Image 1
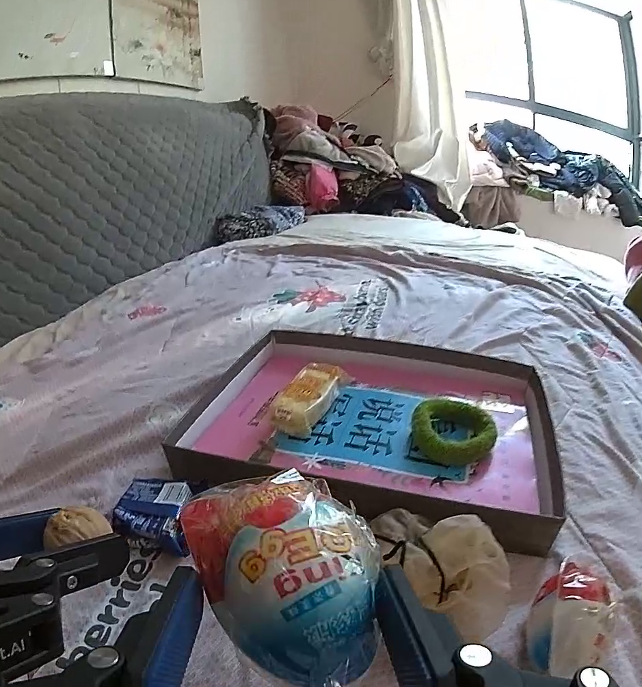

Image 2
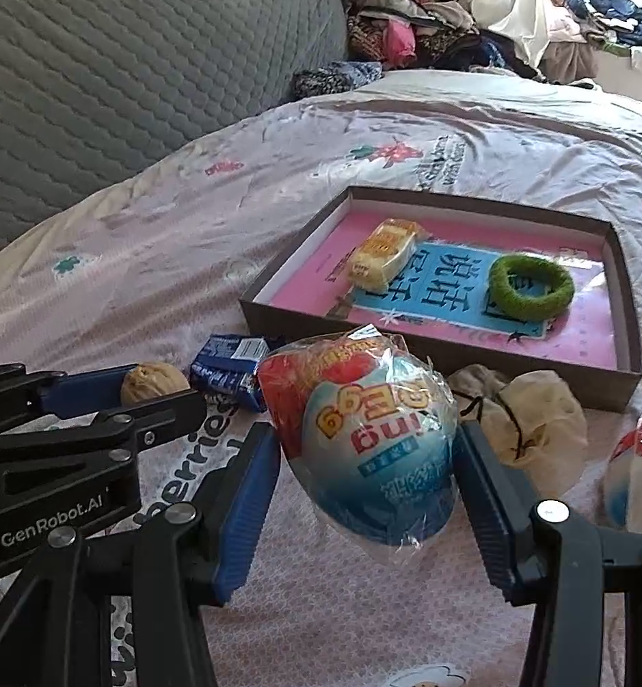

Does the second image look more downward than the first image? Yes.
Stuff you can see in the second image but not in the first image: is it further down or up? Down.
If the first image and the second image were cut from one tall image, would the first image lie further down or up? Up.
